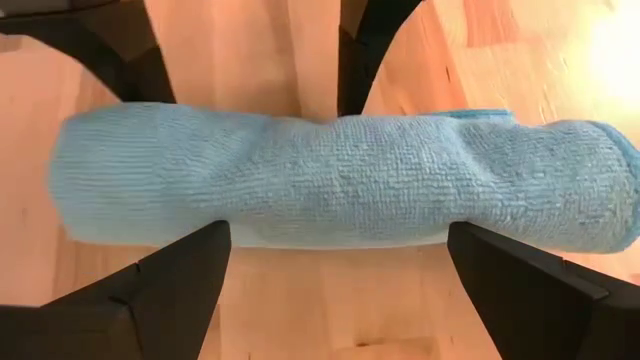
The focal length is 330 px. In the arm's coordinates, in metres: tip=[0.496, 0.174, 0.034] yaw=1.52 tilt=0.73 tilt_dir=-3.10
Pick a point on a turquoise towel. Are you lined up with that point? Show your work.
Turquoise towel: pixel (365, 181)
Spot straight below the gripper: (351, 236)
Offset right in the picture ~ 0.004 m
Offset up in the picture ~ 0.017 m
Picture right, in the arm's axes = (cos(yaw), sin(yaw)) = (cos(1.52), sin(1.52)) = (0.051, 0.999)
Picture up, in the arm's axes = (-sin(yaw), cos(yaw)) = (-0.999, 0.051)
Move = offset right * picture right + offset up * picture up = 0.004 * (0.051, 0.999) + 0.017 * (-0.999, 0.051) = (-0.017, 0.005) m
Goal = tip + move = (0.496, 0.174) + (-0.017, 0.005) = (0.479, 0.179) m
Length of the move = sqrt((-0.017)**2 + 0.005**2) = 0.018 m
Lined up (within 0.02 m)? 0.018 < 0.02, so yes
